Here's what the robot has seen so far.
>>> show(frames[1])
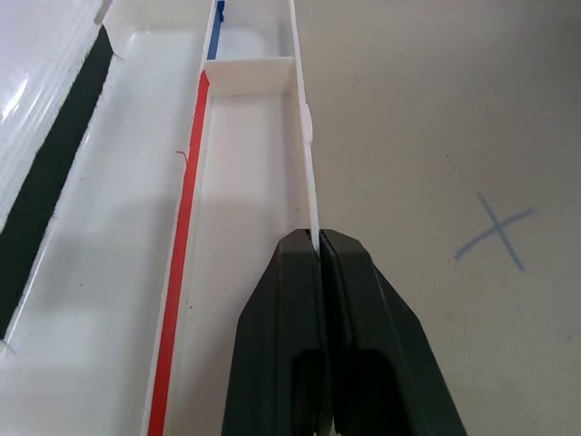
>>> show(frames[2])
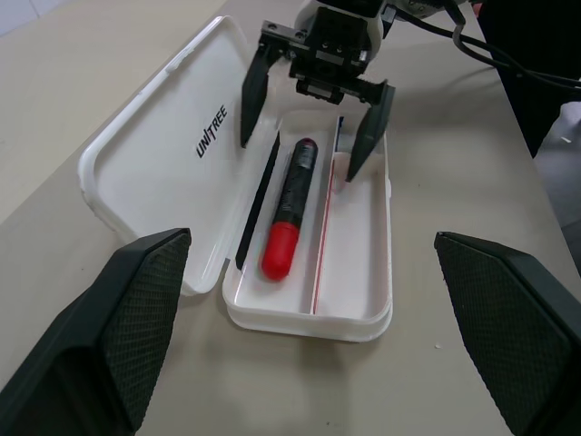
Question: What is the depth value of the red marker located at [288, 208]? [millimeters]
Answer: 229 mm.

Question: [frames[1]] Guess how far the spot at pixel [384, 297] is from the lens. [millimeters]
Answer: 67 mm.

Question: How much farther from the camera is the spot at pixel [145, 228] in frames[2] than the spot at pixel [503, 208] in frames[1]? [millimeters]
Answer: 47 mm.

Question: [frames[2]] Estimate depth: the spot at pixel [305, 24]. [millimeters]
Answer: 233 mm.

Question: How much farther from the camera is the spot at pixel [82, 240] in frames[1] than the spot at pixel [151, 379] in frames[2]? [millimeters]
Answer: 41 mm.

